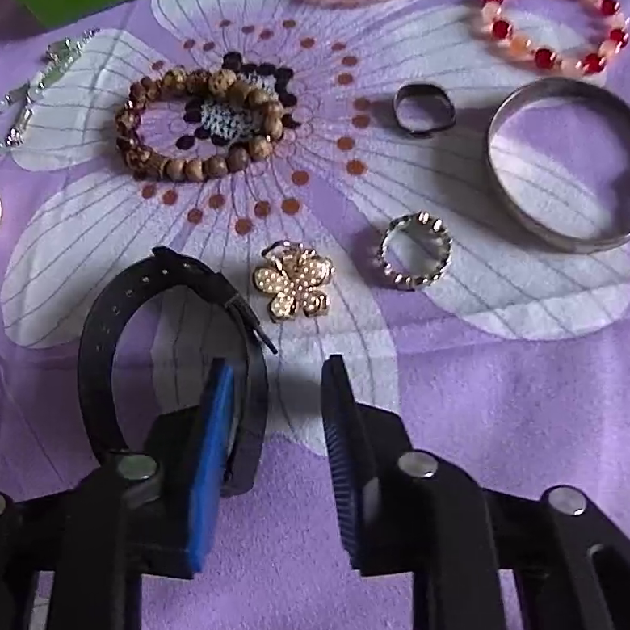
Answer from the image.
Please check if the gold flower brooch's width goes beyond 0.9 centimeters. Answer: Yes
Find the depth of the gold flower brooch. Tell me briefly. Answer: The estimated depth of the gold flower brooch from the camera is 13.5 centimeters.
the depth at the black watch? Tell me briefly. Answer: The black watch has a depth from the camera of 15.4 centimeters.
